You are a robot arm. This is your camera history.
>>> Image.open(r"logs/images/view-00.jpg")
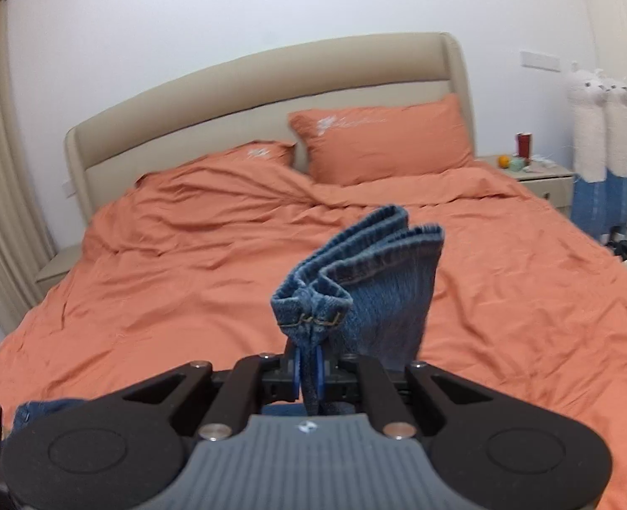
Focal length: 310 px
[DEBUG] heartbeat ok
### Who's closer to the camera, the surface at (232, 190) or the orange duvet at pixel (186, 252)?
The orange duvet at pixel (186, 252)

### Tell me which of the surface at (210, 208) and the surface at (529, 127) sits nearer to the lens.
The surface at (210, 208)

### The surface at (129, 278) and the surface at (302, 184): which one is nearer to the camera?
The surface at (129, 278)

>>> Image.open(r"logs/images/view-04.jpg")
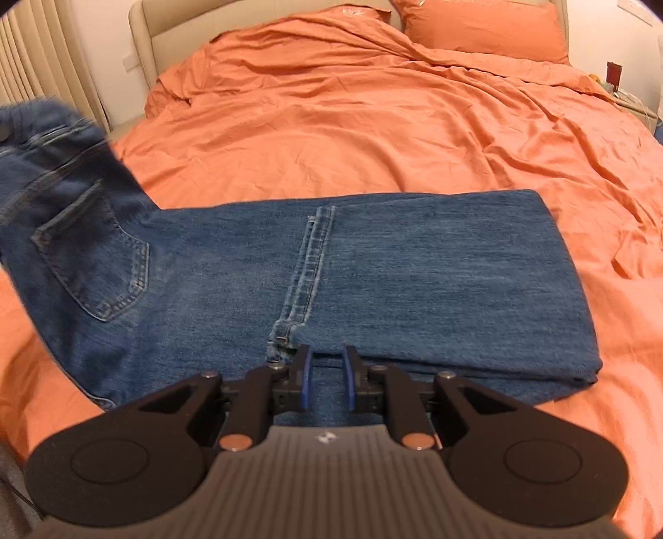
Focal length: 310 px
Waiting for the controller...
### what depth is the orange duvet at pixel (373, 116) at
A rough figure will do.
Approx. 48 cm

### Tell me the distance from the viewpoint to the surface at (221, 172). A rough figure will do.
Approx. 46 cm

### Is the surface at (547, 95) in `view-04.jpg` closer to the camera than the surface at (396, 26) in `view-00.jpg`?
Yep

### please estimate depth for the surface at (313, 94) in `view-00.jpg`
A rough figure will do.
Approx. 127 cm

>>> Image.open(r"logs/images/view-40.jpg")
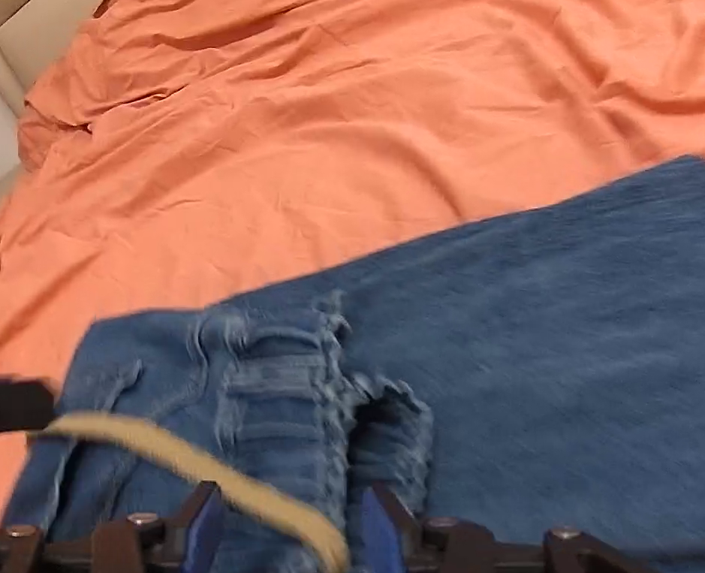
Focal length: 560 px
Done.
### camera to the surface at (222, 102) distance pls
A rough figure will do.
Approx. 71 cm

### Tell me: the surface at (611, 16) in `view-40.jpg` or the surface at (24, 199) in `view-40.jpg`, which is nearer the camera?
The surface at (611, 16) in `view-40.jpg`

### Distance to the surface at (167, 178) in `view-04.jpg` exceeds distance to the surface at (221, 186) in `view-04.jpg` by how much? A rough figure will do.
Approx. 7 cm

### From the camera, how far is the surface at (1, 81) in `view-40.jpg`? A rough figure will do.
Approx. 137 cm

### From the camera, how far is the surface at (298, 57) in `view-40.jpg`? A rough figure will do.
Approx. 70 cm

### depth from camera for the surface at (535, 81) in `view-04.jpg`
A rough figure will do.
Approx. 62 cm

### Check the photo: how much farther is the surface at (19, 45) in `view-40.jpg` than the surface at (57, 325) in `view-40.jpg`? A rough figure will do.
Approx. 82 cm

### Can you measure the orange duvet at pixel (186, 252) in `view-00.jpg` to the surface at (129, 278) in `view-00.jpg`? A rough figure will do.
Approx. 20 cm

